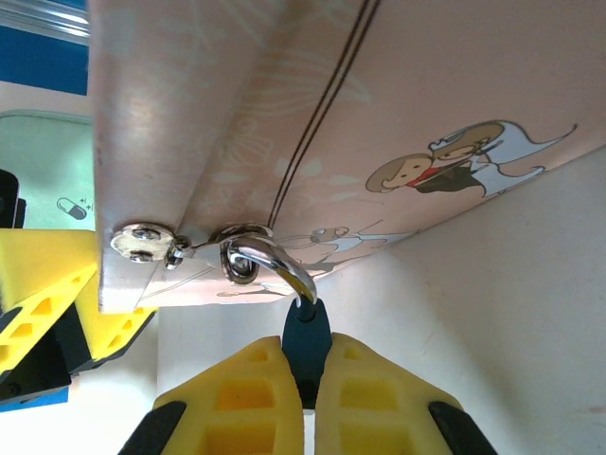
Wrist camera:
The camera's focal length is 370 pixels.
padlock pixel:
(308, 327)
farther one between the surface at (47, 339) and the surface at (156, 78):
surface at (47, 339)
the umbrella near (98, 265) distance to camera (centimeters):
no umbrella in this image
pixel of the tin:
(379, 114)
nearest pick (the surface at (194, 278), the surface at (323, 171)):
surface at (323, 171)
